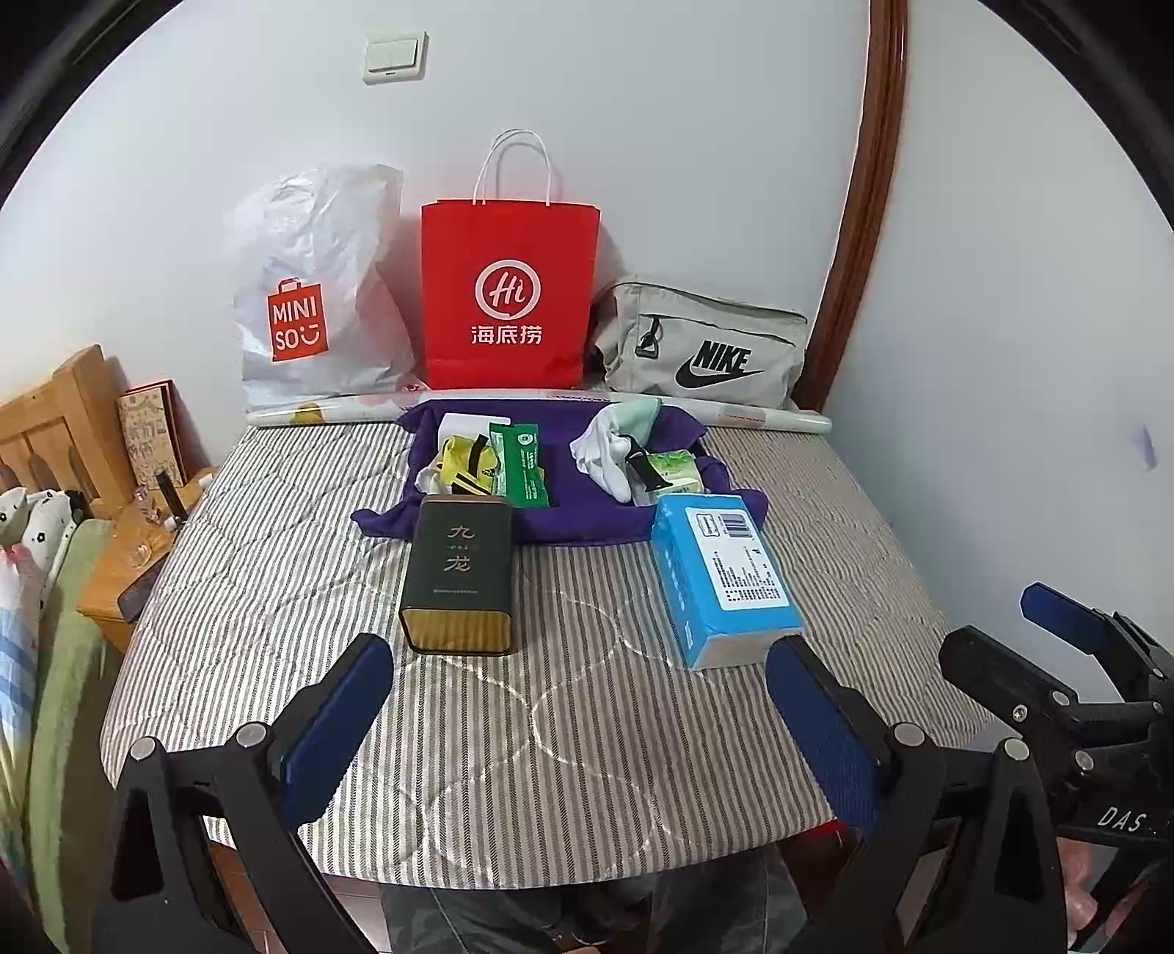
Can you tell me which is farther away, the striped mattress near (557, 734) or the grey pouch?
the grey pouch
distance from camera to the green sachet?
approximately 45.8 cm
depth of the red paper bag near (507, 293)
approximately 53.7 cm
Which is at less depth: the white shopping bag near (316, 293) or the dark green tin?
the dark green tin
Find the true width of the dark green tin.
approximately 7.9 cm
